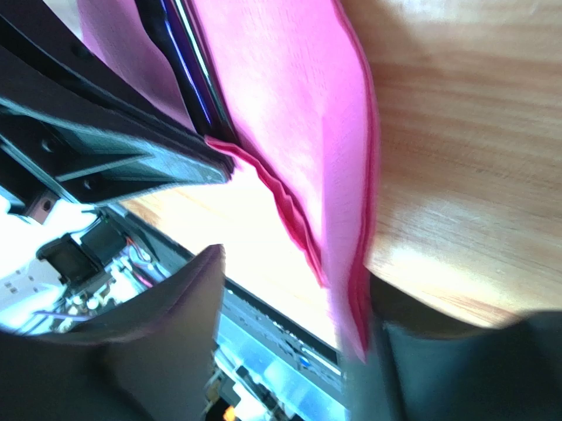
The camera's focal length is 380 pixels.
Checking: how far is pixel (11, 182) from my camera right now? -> In camera coordinates, pixel (11, 182) has a depth of 17.3 centimeters.
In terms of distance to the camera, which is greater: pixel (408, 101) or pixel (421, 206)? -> Between pixel (408, 101) and pixel (421, 206), the one lying at greater depth is pixel (421, 206).
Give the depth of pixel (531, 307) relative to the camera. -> Pixel (531, 307) appears at a camera distance of 12.6 centimeters.
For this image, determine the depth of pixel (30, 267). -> In camera coordinates, pixel (30, 267) has a depth of 51.4 centimeters.
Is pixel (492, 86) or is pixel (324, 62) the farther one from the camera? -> Of pixel (492, 86) and pixel (324, 62), the more distant from the viewpoint is pixel (324, 62).
